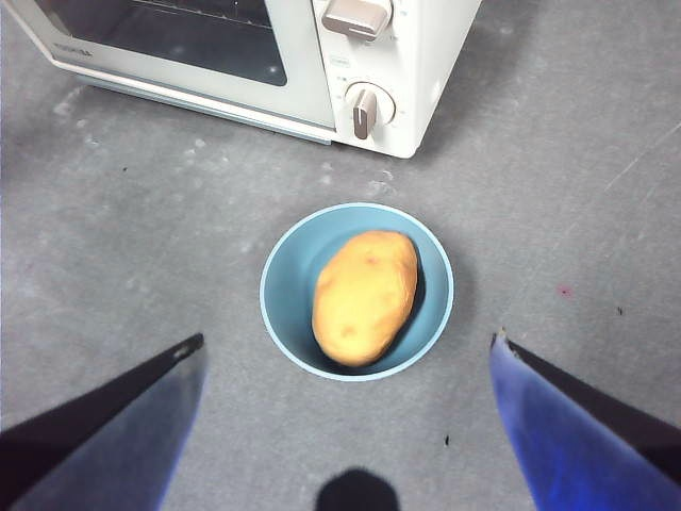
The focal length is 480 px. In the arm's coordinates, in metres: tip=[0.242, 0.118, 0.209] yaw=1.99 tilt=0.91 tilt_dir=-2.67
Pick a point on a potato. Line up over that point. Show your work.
Potato: pixel (365, 287)
Spot straight below the gripper: (365, 456)
Error right in the picture ≈ 0.002 m
Error up in the picture ≈ 0.088 m
Picture right, in the arm's axes = (cos(yaw), sin(yaw)) = (cos(1.99), sin(1.99)) = (-0.407, 0.913)
Picture up, in the arm's axes = (-sin(yaw), cos(yaw)) = (-0.913, -0.407)
Move = error right × picture right + error up × picture up = 0.002 × (-0.407, 0.913) + 0.088 × (-0.913, -0.407) = (-0.081, -0.034) m
Goal = tip + move = (0.242, 0.118) + (-0.081, -0.034) = (0.161, 0.084) m
Distance to move = √((-0.081)² + (-0.034)²) = 0.088 m
Lined up before the move (within 0.02 m)? 0.088 ≥ 0.02, so no
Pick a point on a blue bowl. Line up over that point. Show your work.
Blue bowl: pixel (303, 250)
Spot straight below the gripper: (365, 456)
Error right in the picture ≈ -0.041 m
Error up in the picture ≈ 0.129 m
Picture right, in the arm's axes = (cos(yaw), sin(yaw)) = (cos(1.99), sin(1.99)) = (-0.407, 0.913)
Picture up, in the arm's axes = (-sin(yaw), cos(yaw)) = (-0.913, -0.407)
Move = error right × picture right + error up × picture up = -0.041 × (-0.407, 0.913) + 0.129 × (-0.913, -0.407) = (-0.101, -0.090) m
Goal = tip + move = (0.242, 0.118) + (-0.101, -0.090) = (0.141, 0.028) m
Distance to move = √((-0.101)² + (-0.090)²) = 0.135 m
Lined up before the move (within 0.02 m)? 0.135 ≥ 0.02, so no
